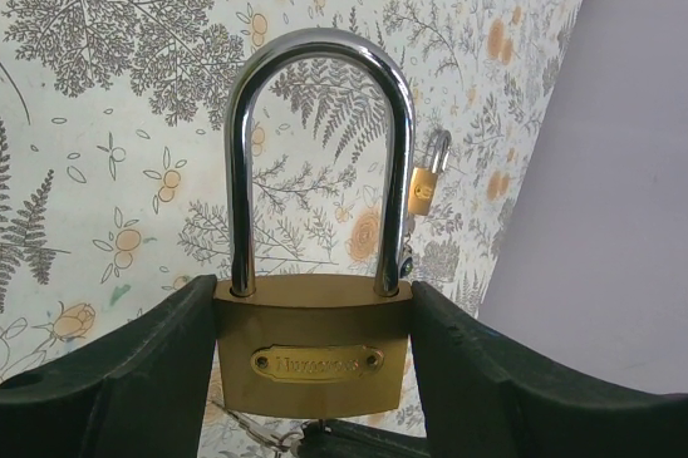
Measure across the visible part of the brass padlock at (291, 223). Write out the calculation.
Real size ≈ 4.6 cm
Edge pixels: (230, 222), (403, 225)
Size in the image = √((403 - 230)² + (225 - 222)²) = 173 px
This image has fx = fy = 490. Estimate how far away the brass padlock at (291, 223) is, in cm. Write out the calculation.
Depth = focal length · real size / size in the image = 490 · 4.6 / 173 = 13.0 cm
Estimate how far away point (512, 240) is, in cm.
72.5
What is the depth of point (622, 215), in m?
0.656
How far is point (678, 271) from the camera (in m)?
0.613
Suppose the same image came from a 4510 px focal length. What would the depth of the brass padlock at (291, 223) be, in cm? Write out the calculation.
Depth = focal length · real size / size in the image = 4510 · 4.6 / 173 = 119.9 cm
